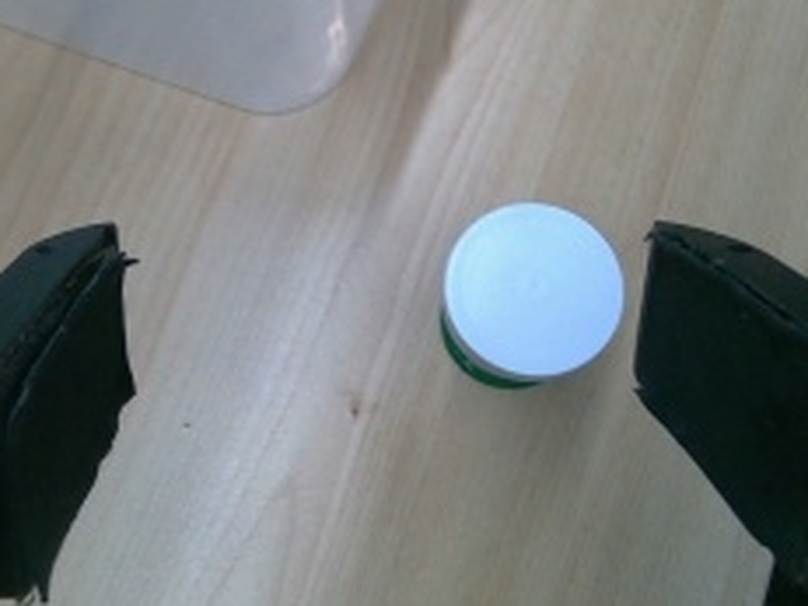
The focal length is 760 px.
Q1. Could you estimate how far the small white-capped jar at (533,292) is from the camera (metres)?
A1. 0.170

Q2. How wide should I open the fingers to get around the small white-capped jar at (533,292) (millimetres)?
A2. 40

